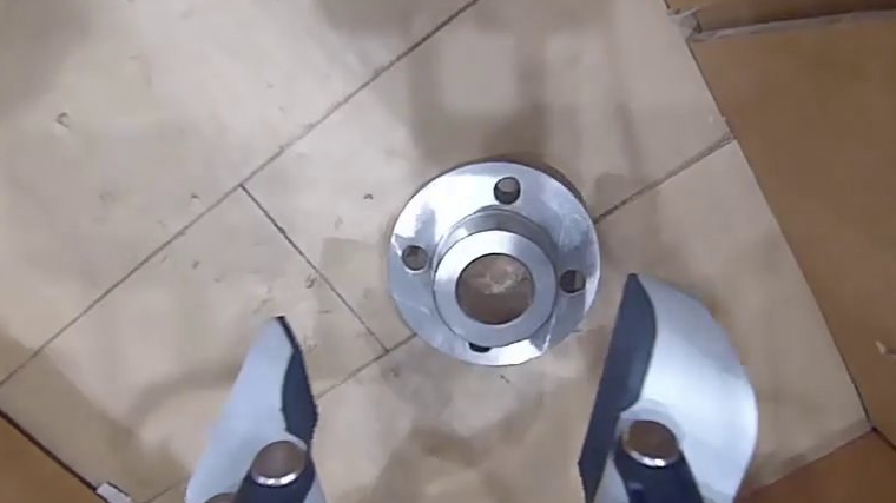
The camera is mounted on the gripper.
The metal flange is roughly 5 cm across.
